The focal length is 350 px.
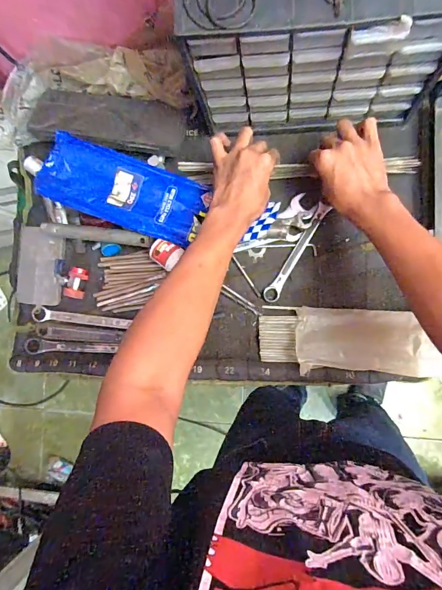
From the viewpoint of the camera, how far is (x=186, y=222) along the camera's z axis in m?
0.525

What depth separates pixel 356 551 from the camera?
0.745 ft

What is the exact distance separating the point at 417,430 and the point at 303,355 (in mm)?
997

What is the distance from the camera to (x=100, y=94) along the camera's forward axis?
0.565m

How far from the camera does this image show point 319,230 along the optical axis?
534mm

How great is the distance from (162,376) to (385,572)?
0.207 metres

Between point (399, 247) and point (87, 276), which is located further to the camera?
point (87, 276)

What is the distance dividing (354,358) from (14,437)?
54.30 inches

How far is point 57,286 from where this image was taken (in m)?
0.576

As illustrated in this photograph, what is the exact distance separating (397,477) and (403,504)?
5.8 centimetres

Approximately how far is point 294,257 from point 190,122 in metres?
0.272

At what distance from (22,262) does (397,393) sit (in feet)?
4.083

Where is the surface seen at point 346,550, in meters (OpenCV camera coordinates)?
(0.081, 0.165, 0.227)

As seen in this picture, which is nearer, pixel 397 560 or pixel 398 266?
pixel 397 560

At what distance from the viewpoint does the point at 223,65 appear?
40.7 cm

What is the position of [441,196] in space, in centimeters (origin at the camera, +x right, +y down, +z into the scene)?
(30.6, -13.7, 48.6)

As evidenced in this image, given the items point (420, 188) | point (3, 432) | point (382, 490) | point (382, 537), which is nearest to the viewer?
point (382, 537)

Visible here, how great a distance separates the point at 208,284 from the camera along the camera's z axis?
0.389 metres

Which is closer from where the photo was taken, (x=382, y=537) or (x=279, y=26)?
(x=382, y=537)

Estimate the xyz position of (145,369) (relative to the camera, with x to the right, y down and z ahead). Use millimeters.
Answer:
(-67, 66, 310)

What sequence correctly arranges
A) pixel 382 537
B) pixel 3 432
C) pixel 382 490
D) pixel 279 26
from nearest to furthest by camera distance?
pixel 382 537, pixel 382 490, pixel 279 26, pixel 3 432

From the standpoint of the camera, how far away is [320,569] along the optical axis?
20.7cm

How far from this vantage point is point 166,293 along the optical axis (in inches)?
13.91
